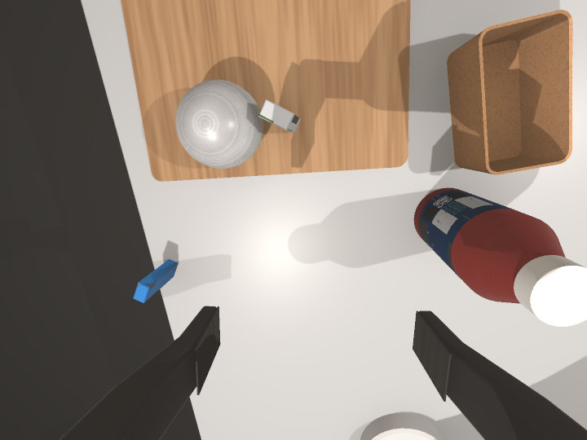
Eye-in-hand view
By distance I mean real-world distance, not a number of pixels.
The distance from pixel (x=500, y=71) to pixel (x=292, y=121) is 17.3 cm.
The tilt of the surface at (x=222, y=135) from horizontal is 23°.
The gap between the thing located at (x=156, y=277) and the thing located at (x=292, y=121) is 17.0 cm.
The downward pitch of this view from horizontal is 75°.
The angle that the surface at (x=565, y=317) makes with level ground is 0°.
